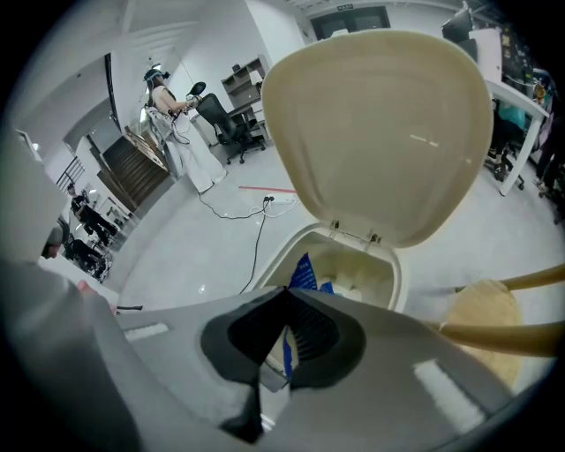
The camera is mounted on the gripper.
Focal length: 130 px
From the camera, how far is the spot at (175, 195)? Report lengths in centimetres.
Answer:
That's 158.9 centimetres.
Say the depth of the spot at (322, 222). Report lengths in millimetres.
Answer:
The camera is 232 millimetres from the spot at (322, 222).
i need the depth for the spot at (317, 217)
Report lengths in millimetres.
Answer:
Depth: 228 millimetres.
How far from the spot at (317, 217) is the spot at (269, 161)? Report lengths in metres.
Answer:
approx 1.472 metres
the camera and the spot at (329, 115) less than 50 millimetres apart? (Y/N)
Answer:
N.
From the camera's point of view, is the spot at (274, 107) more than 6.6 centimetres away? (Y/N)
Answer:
Y.
